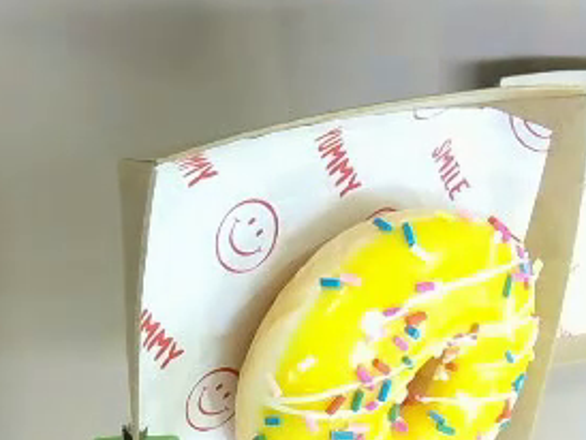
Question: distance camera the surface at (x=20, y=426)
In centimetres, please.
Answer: 36.0 centimetres or so.

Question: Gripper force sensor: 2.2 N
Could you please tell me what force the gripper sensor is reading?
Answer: The gripper force sensor is reading 2.2 N.

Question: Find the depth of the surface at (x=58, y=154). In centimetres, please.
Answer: About 33.6 centimetres.

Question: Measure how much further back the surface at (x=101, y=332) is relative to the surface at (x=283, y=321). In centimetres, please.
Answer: Just about 19.1 centimetres.

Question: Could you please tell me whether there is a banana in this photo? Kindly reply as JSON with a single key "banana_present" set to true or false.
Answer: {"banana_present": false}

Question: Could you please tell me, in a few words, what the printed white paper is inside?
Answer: A cardboard box

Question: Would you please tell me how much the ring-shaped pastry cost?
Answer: I'm sorry, but I can't tell its price from a photo.

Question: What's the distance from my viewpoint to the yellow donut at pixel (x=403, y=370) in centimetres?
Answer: Close to 18.3 centimetres.

